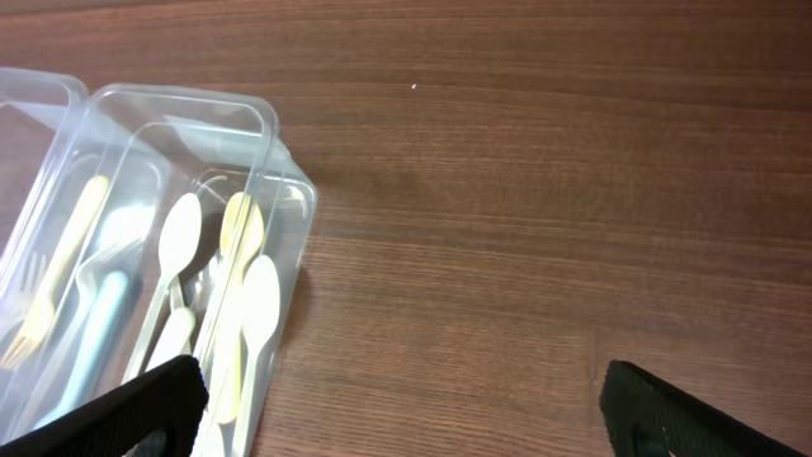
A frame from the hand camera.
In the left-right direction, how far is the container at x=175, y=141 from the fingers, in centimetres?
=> 16.6 cm left.
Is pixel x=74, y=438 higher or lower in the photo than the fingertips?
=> In the photo, pixel x=74, y=438 appears lower than the fingertips.
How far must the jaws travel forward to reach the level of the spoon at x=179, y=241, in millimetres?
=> Roughly 199 mm ahead of the tips.
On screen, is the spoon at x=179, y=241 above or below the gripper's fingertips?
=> The spoon at x=179, y=241 appears above the gripper's fingertips in the image.
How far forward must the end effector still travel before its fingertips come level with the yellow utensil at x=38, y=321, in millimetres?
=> Roughly 184 mm ahead of the tips.
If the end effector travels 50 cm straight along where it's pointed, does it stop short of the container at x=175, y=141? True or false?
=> false
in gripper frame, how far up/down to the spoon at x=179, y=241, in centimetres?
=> Go 6.5 cm down.
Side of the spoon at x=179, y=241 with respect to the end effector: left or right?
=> Left for the spoon at x=179, y=241.
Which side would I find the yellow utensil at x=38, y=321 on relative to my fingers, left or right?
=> Left, as far as I can tell.
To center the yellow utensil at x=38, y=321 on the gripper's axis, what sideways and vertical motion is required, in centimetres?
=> Go 28.4 cm left and 12.8 cm down.
